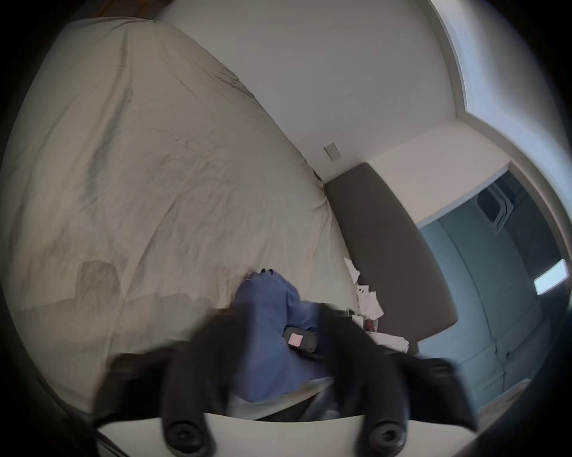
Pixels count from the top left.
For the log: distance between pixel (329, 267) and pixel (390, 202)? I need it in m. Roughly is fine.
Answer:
0.81 metres
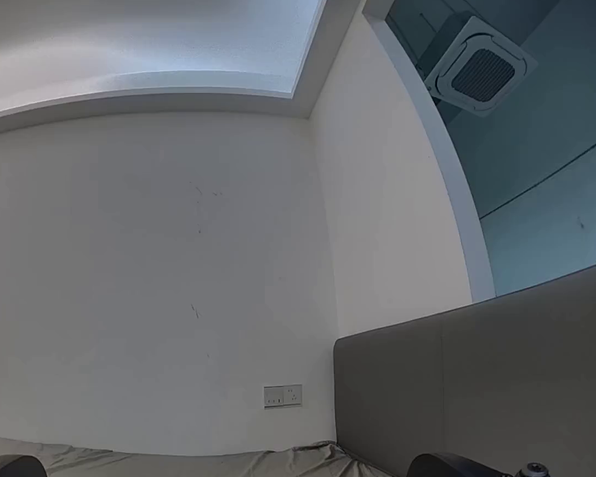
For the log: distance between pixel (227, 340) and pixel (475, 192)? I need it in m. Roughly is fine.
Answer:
5.71 metres
